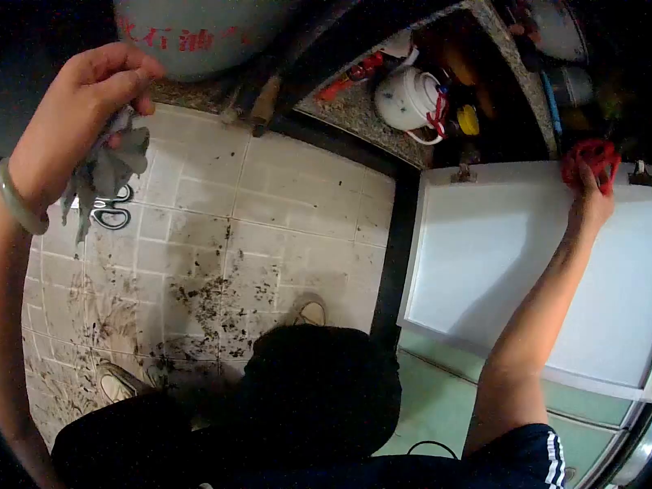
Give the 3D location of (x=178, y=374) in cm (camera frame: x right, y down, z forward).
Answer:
(-31.6, 27.4, 41.0)

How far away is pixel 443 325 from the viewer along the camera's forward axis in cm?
44.6

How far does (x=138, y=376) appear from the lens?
35.3cm

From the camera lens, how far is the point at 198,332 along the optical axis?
1.404 ft

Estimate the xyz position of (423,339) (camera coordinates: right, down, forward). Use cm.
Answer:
(20.9, 20.4, 48.2)

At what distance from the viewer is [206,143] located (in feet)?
1.320

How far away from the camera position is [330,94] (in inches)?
14.66

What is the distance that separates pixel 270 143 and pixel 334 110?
0.526 feet

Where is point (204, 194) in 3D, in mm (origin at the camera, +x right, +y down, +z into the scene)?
(-224, -92, 415)

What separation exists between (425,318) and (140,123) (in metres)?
0.690

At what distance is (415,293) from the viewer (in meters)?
0.512

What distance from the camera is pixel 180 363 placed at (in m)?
0.408

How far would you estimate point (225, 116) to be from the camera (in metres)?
0.396

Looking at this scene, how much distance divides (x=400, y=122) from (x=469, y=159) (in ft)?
0.535

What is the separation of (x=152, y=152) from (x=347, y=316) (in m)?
0.571

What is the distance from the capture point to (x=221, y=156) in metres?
0.423

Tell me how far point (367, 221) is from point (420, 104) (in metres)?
0.325
